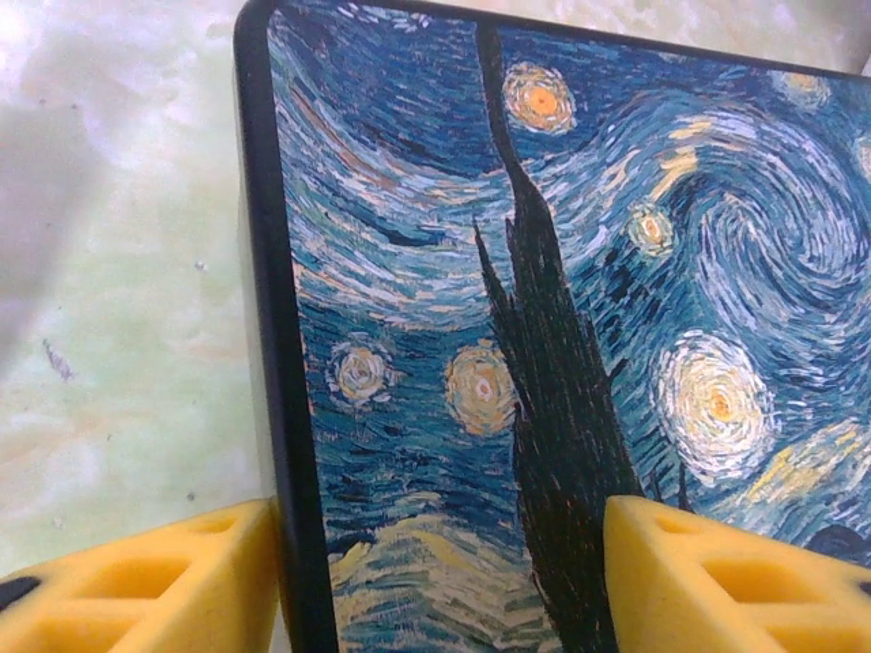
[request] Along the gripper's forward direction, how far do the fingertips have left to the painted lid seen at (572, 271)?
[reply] 2.5 cm
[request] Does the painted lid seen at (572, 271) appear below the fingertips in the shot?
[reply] no
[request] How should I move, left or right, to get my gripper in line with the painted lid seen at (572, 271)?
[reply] right
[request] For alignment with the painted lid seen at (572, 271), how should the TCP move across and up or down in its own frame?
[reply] 2.4 cm right / 3.2 cm up
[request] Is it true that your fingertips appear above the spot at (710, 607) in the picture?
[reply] yes
